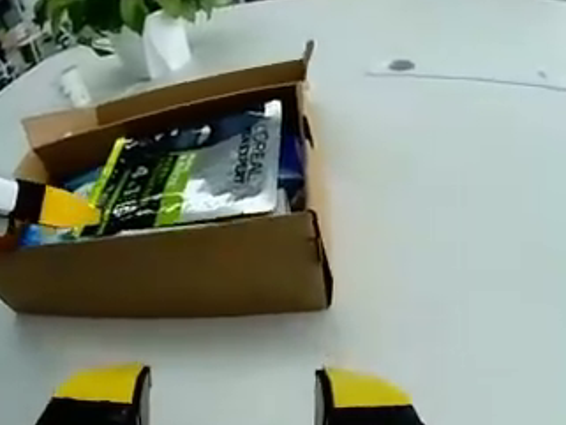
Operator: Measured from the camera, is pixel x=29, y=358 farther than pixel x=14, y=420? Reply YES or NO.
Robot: YES
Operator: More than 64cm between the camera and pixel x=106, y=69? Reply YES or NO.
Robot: YES
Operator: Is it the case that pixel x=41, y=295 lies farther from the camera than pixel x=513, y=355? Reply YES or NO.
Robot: YES
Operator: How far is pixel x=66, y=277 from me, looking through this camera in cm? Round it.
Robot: Around 23cm.
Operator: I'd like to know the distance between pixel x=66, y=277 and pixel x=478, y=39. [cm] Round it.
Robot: Looks like 66cm.
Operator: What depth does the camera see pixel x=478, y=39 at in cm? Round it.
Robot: Maybe 52cm.
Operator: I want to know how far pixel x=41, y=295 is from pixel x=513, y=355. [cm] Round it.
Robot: That's roughly 34cm.
